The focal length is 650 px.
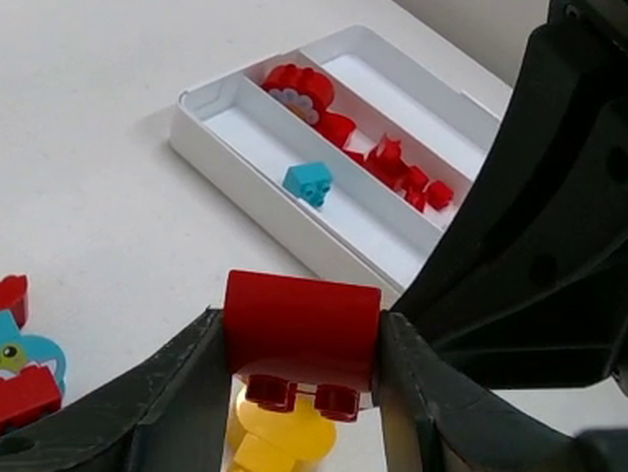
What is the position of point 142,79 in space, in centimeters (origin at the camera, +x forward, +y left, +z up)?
(56.7, 14.9, 13.6)

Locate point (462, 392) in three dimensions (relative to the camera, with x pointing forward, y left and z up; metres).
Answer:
(0.092, -0.022, -0.023)

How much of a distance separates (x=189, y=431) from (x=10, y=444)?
0.110 feet

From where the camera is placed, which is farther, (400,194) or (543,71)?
(400,194)

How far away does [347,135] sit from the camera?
0.571 meters

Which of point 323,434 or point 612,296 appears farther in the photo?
point 323,434

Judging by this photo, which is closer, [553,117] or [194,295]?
[553,117]

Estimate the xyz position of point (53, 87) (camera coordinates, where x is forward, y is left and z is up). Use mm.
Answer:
(526, 211, 119)

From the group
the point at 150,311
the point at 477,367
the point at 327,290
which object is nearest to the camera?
the point at 327,290

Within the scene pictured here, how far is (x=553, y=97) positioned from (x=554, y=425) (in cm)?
38.5

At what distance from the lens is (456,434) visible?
0.076 meters

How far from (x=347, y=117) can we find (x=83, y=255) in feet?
0.934

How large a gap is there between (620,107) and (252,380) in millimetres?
94

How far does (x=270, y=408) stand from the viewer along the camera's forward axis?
0.145 m

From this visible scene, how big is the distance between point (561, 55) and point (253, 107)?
0.443 metres

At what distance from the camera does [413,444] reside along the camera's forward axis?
0.081 meters

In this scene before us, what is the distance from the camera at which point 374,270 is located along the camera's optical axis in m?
0.445

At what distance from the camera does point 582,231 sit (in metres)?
0.140

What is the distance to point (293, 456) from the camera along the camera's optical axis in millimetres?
356

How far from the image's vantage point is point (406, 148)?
0.581 m

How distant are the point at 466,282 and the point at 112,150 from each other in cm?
39.5

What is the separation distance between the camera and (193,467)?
0.346 feet

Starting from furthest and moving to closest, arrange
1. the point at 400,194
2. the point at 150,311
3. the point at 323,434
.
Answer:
the point at 400,194 > the point at 150,311 > the point at 323,434
